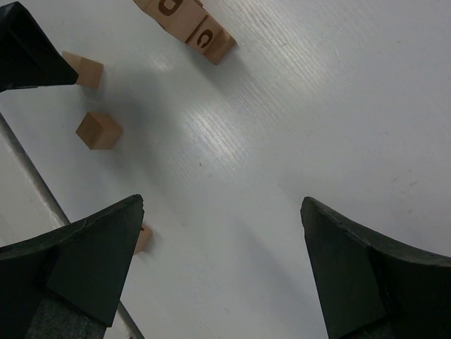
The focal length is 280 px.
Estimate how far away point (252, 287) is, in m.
0.28
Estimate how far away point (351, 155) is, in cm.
23.6
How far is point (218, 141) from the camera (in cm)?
27.7
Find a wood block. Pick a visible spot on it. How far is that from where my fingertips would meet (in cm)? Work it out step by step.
Where the fingertips would meet: at (221, 202), depth ~ 14.9 cm
Wood block: at (224, 42), depth ~ 25.1 cm
Forward = object depth - fingertip depth = 25.1 - 14.9 = 10.2 cm
Right of the fingertips ~ -0.1 cm
Down from the fingertips ~ -13.3 cm
Distance = sqrt(forward**2 + right**2 + down**2) = sqrt(10.2**2 + (-0.1)**2 + (-13.3)**2) = 16.8 cm
